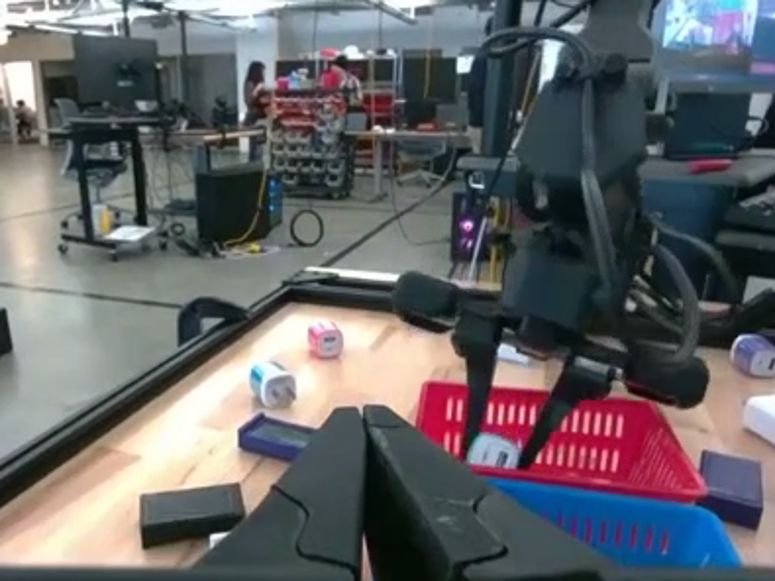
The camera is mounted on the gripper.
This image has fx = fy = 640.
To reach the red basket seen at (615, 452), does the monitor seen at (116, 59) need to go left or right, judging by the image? right
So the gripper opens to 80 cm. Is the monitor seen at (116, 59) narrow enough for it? yes
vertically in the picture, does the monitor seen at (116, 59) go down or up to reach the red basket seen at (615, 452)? down
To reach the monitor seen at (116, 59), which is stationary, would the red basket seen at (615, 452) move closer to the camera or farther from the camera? farther
